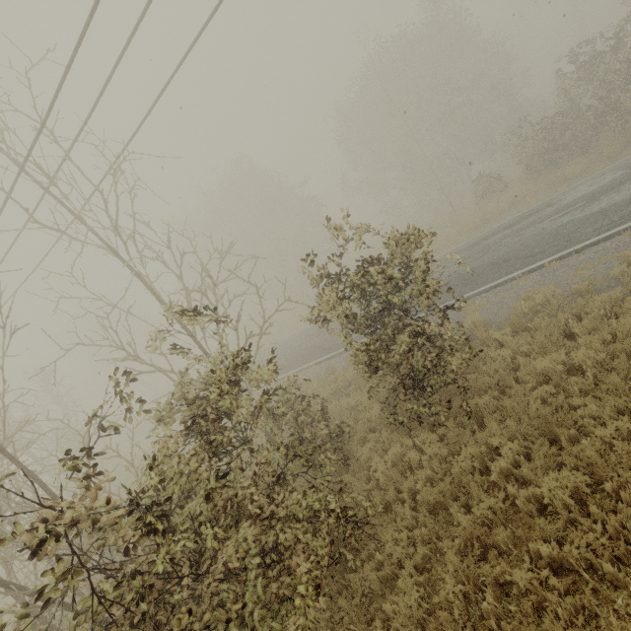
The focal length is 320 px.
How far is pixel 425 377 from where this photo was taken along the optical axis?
6992mm

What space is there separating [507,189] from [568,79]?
22.1 feet

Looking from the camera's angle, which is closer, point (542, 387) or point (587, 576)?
point (587, 576)

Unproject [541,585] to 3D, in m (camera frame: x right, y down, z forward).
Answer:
(3.18, 3.79, 4.44)

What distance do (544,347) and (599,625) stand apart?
5.67 meters

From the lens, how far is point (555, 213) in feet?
45.1

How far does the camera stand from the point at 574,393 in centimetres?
636

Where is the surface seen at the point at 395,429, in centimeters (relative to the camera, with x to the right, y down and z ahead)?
(222, 315, 873)

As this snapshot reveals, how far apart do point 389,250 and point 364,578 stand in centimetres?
628

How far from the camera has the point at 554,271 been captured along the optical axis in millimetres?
10500

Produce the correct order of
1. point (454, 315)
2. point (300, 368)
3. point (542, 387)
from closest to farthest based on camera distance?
1. point (542, 387)
2. point (454, 315)
3. point (300, 368)

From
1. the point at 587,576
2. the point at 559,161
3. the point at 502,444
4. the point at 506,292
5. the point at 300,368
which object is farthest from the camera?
the point at 559,161

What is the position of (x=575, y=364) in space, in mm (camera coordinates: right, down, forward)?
(5803, 1090, 7047)

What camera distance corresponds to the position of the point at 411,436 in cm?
828

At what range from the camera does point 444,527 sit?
560cm

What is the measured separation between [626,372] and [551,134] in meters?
19.1

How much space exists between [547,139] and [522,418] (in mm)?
20557

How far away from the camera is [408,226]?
18.2 feet

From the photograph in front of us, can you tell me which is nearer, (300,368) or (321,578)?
(321,578)

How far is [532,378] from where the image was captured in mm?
7082

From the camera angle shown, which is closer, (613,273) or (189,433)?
(189,433)

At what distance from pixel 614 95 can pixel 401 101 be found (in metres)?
12.7
